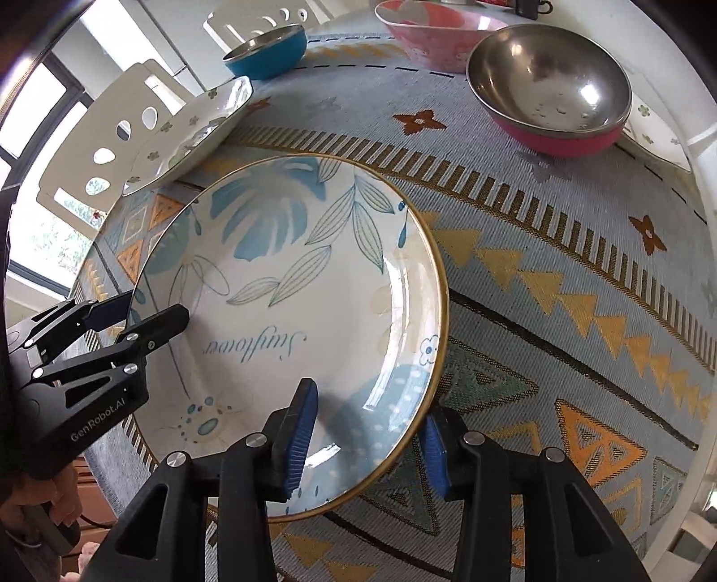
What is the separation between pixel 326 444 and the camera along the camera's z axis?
0.369 feet

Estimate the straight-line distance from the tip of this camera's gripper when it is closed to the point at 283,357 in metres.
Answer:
0.044

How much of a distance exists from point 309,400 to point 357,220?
0.304 feet

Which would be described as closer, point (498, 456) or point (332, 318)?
point (498, 456)

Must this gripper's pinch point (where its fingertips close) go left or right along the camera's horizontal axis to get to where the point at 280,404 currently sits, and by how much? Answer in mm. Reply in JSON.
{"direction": "left", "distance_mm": 41}

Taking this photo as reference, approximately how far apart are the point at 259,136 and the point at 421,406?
262 mm

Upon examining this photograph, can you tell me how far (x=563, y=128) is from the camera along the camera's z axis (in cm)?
13.4

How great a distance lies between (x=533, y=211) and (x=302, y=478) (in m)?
0.189

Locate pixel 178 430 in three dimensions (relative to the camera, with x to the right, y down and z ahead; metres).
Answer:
(-0.107, 0.066, 0.126)

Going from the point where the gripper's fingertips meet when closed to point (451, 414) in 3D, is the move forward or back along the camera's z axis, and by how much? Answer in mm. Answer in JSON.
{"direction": "back", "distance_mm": 37}

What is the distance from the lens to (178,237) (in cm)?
15.7

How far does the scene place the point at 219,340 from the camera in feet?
0.474

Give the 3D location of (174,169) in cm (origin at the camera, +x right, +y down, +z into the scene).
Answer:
(-16.2, -12.8, 17.2)

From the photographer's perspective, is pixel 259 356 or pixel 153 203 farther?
pixel 153 203

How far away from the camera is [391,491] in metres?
0.112

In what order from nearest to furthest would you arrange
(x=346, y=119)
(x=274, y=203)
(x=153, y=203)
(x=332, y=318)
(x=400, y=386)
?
(x=400, y=386)
(x=332, y=318)
(x=274, y=203)
(x=346, y=119)
(x=153, y=203)

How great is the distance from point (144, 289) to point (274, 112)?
21.5cm

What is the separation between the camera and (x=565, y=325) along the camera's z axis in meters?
0.115

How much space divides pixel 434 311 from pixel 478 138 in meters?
0.151

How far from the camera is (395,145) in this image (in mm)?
168

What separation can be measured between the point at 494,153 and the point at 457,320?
12.6cm

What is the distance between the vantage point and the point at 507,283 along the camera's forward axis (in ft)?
0.418

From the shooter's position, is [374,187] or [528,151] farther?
[528,151]

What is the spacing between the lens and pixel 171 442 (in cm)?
11.9

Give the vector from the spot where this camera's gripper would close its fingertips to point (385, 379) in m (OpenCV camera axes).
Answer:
(0.009, -0.010, -0.016)

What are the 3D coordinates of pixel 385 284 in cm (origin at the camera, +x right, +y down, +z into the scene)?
(1.1, -1.6, 12.8)

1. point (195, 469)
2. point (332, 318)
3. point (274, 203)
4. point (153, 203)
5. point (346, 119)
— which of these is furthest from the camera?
point (153, 203)
